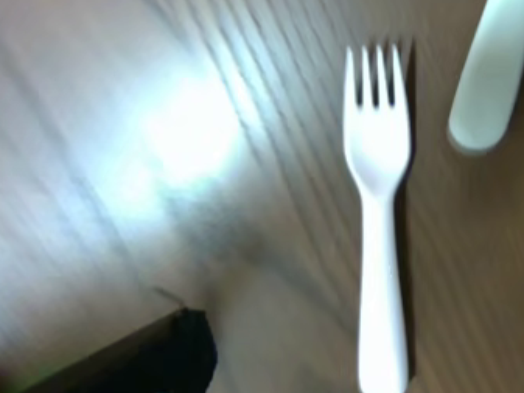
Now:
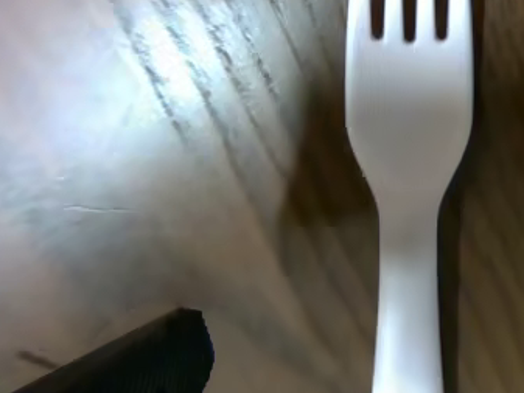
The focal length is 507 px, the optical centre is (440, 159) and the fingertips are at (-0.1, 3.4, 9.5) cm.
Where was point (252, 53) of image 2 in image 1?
[295, 112]
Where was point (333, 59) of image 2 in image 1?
[337, 118]
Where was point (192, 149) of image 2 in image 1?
[261, 165]
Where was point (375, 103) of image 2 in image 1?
[358, 140]
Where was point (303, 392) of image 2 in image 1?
[319, 320]
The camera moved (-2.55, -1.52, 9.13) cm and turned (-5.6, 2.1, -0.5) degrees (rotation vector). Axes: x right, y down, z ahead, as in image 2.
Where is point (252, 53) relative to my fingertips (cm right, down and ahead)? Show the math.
In image 1: (295, 112)
Lens distortion: small
Without the rotation = (295, 112) rotated by (5.6, -2.1, 0.5) degrees = (273, 59)
Shift in x = 273 - 252 = 21 px
Pixels from centre = 273 - 440 = -167 px
Depth = (focal length · move right - pixels from centre · move ahead) / shift = (507 · (-2.55) - (-167) · 9.13) / 21 = (-1292.85 - (-1524.71)) / 21 = 231.86 / 21 = 11.0 cm
Right of the camera = (x - centre x) · depth / focal length = (252 - 440) · 11.0 / 507 = -4.1 cm
Down from the camera = (y - centre y) · depth / focal length = (53 - 159) · 11.0 / 507 = -2.3 cm
From the fingertips = (right, down, depth) - fingertips = (-4.1, -2.3, 11.0) - (-0.1, 3.4, 9.5) = (-4.0, -5.7, 1.5) cm
If I closed now, would that point be between the fingertips? no
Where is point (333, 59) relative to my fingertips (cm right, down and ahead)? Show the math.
In image 1: (337, 118)
Lens distortion: small
Without the rotation = (337, 118) rotated by (5.6, -2.1, 0.5) degrees = (317, 66)
Shift in x = 317 - 333 = -16 px
Pixels from centre = 317 - 440 = -123 px
Depth = (focal length · move right - pixels from centre · move ahead) / shift = (507 · (-2.55) - (-123) · 9.13) / (-16) = (-1292.85 - (-1122.99)) / (-16) = -169.86 / (-16) = 10.6 cm
Right of the camera = (x - centre x) · depth / focal length = (333 - 440) · 10.6 / 507 = -2.2 cm
Down from the camera = (y - centre y) · depth / focal length = (59 - 159) · 10.6 / 507 = -2.1 cm
From the fingertips = (right, down, depth) - fingertips = (-2.2, -2.1, 10.6) - (-0.1, 3.4, 9.5) = (-2.1, -5.5, 1.1) cm
If I closed now, would that point be between the fingertips? no
